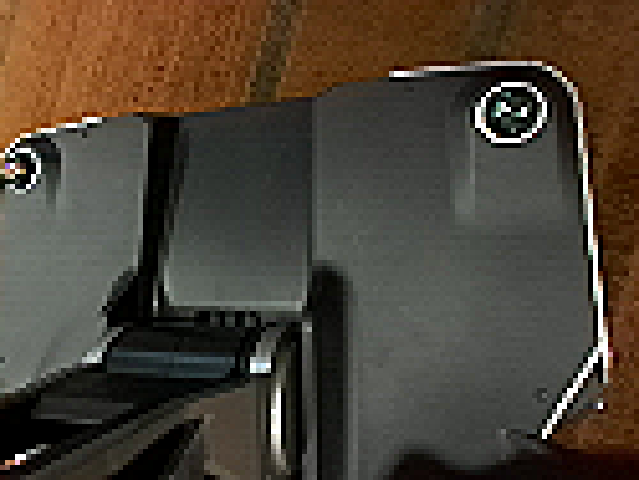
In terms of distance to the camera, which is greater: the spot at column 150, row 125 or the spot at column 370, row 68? The spot at column 370, row 68.
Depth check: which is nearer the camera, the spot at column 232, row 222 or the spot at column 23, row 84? The spot at column 232, row 222.
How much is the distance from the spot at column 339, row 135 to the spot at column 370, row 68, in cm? 32.3 cm.
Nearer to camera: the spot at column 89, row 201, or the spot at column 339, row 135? The spot at column 339, row 135.
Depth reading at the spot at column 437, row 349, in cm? 38.7 cm.
